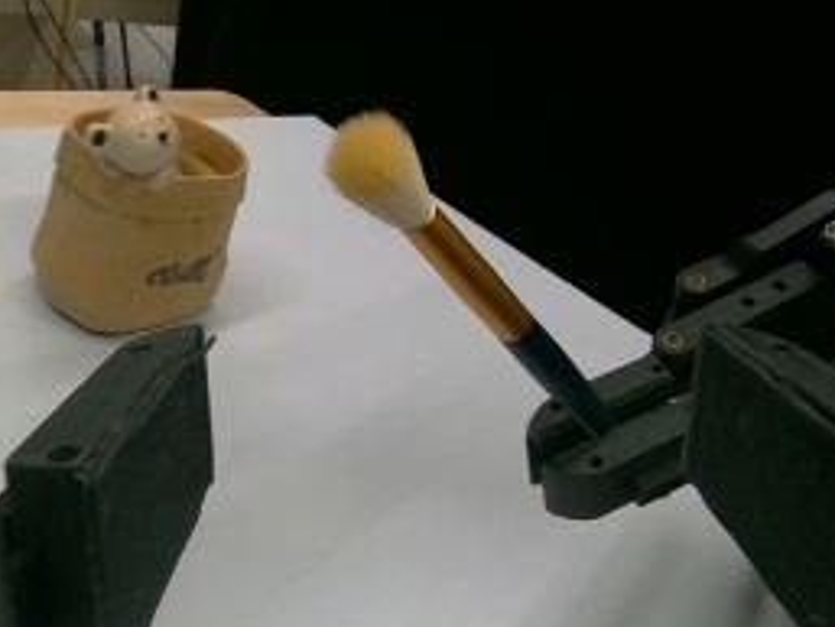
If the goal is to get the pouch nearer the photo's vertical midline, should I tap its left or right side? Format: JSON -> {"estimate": "left"}
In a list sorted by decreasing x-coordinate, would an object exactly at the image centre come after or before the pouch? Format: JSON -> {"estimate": "before"}
